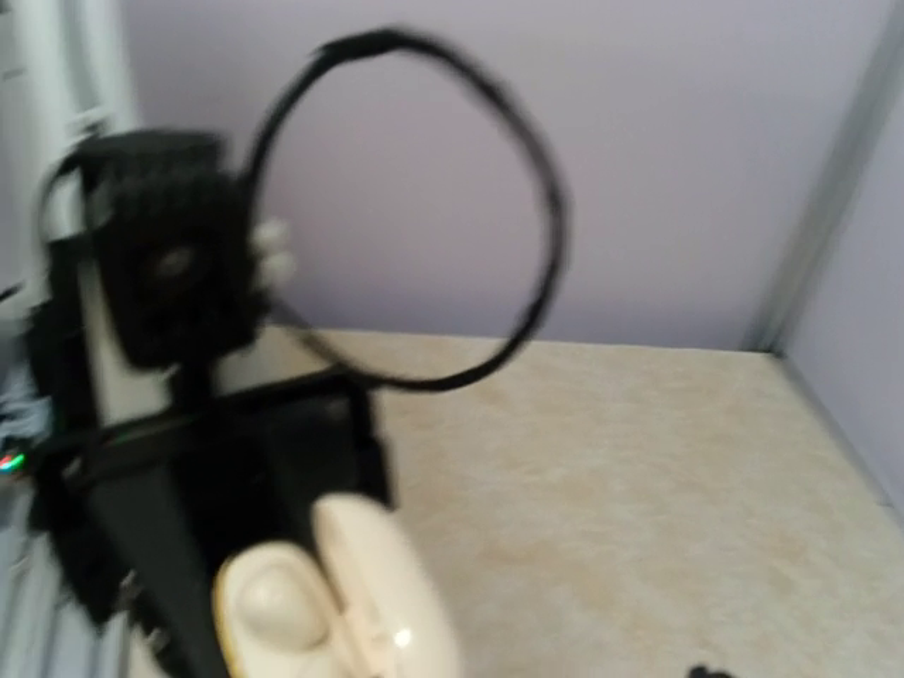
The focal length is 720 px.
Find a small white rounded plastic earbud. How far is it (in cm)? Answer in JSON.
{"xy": [277, 608], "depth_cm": 12.8}
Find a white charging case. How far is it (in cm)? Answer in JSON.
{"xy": [365, 617], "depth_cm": 13.0}
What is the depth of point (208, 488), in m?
0.182
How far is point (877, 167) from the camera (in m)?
0.742
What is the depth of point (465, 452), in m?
0.625
